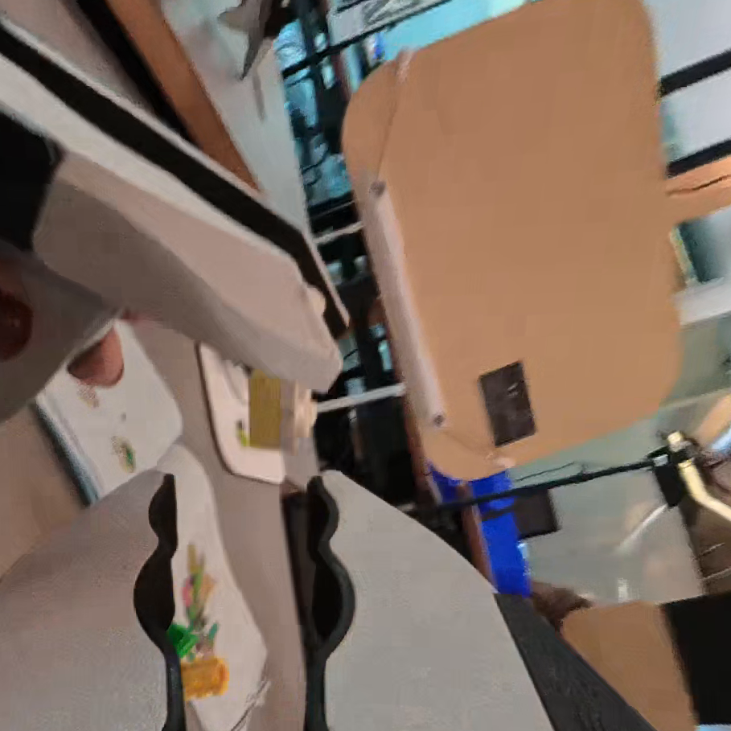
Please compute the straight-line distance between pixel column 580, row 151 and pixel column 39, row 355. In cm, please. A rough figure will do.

~55 cm

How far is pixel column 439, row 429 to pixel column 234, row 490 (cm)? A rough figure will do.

~18 cm

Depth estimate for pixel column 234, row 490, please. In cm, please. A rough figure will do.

~52 cm

